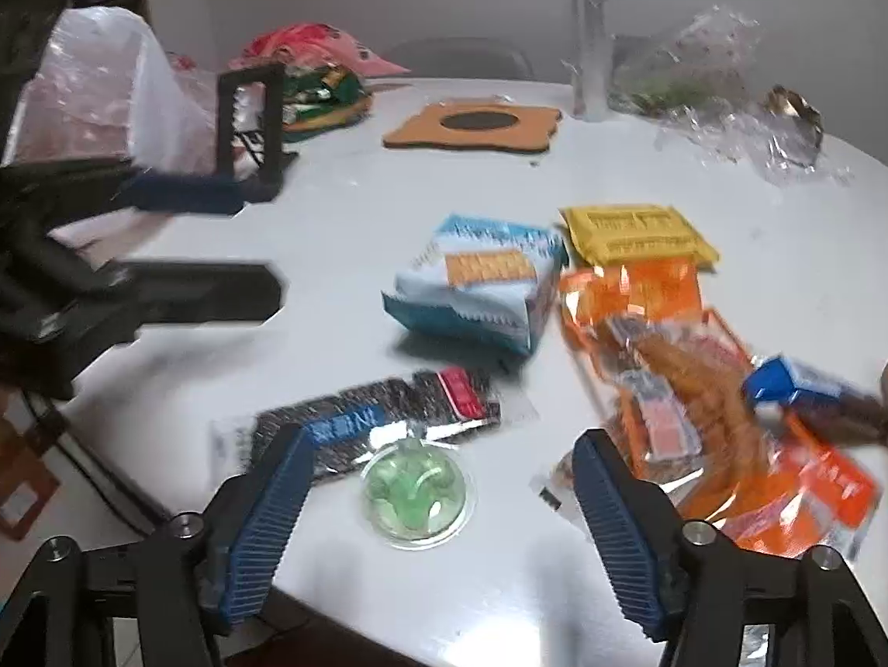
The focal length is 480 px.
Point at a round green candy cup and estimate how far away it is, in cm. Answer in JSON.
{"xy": [416, 495], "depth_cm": 17.0}
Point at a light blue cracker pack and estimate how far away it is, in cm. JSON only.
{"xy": [478, 281], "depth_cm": 21.5}
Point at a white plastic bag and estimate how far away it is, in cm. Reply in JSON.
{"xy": [105, 95], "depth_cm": 35.1}
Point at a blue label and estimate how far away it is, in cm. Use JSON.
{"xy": [369, 417], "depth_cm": 19.8}
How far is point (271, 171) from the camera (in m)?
0.436
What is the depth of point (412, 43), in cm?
98.6
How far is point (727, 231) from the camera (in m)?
0.321
